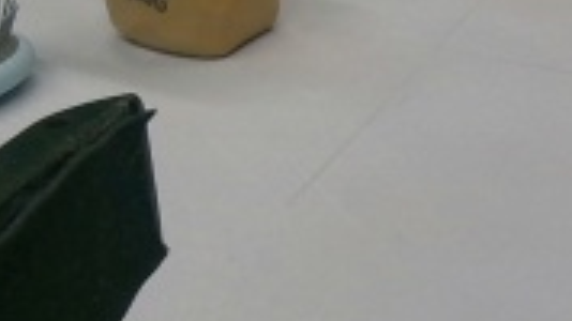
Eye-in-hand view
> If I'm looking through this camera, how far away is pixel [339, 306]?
Depth: 20.6 cm.
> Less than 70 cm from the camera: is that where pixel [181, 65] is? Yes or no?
Yes.
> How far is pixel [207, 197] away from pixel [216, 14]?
~11.5 cm
